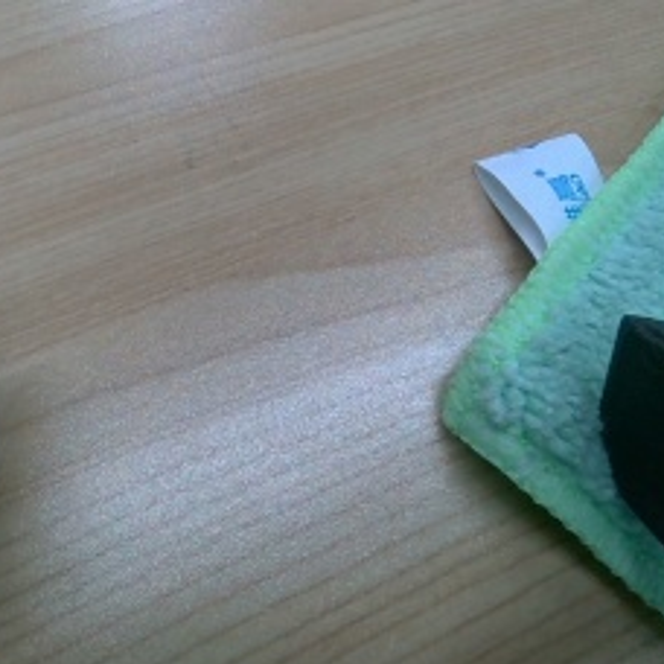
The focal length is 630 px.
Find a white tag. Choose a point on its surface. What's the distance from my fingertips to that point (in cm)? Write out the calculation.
Where the fingertips would meet: pixel (307, 361), depth ≈ 11.2 cm
White tag: pixel (540, 182), depth ≈ 11.6 cm
Forward = object depth - fingertip depth = 11.6 - 11.2 = 0.4 cm
Right of the fingertips ≈ 4.3 cm
Down from the fingertips ≈ -3.3 cm
Total distance = √(forward² + right² + down²) = √(0.4² + 4.3² + (-3.3)²) = 5.4 cm
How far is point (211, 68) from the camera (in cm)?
12.8
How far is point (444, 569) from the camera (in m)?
0.090
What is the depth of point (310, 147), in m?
0.120
